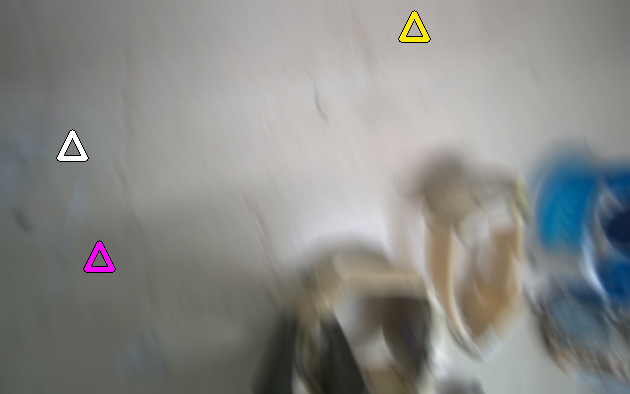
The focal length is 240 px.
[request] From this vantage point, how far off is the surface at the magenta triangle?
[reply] approximately 7 centimeters
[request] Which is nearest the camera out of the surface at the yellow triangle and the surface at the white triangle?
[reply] the surface at the white triangle
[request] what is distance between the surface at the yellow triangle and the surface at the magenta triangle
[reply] approximately 14 centimeters
